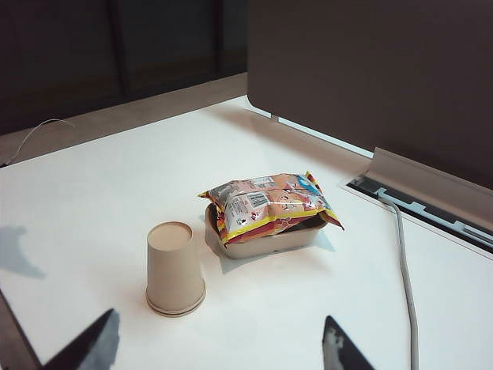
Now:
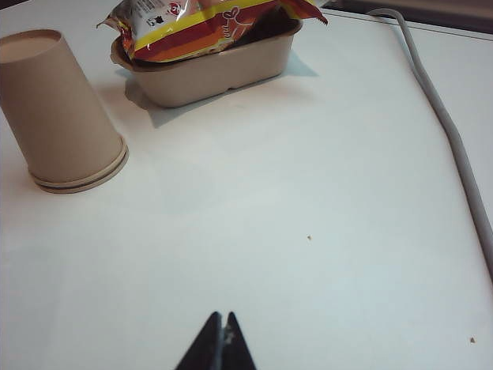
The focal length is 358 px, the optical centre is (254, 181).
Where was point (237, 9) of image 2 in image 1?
[290, 218]
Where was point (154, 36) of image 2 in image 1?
[239, 231]
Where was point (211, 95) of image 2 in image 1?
[262, 254]
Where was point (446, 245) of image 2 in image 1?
out of view
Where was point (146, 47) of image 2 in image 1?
[234, 237]
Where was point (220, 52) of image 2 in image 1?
[274, 235]
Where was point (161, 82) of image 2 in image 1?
[234, 247]
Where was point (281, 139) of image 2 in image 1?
[304, 303]
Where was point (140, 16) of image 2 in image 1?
[232, 215]
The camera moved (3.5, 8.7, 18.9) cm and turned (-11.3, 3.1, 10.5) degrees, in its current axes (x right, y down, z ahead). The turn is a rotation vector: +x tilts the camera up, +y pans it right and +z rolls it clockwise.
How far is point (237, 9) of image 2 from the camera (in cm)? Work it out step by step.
Match in image 1: (290, 218)
Lens distortion: small
Without the rotation = (290, 218) rotated by (11.3, -3.1, -10.5) degrees = (270, 142)
Disparity in y = 142 - 9 = 133 px
Pixels from centre = 142 - 181 = -39 px
Depth = (focal length * move down - pixels from centre * move ahead) / disparity = (358 * 8.7 - (-39) * 18.9) / 133 = (3114.6 - (-737.1)) / 133 = 3851.7 / 133 = 29.0 cm
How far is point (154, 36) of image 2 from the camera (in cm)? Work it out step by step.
Match in image 1: (239, 231)
Lens distortion: small
Without the rotation = (239, 231) rotated by (11.3, -3.1, -10.5) degrees = (223, 164)
Disparity in y = 164 - 36 = 128 px
Pixels from centre = 164 - 181 = -17 px
Depth = (focal length * move down - pixels from centre * move ahead) / disparity = (358 * 8.7 - (-17) * 18.9) / 128 = (3114.6 - (-321.3)) / 128 = 3435.9 / 128 = 26.8 cm
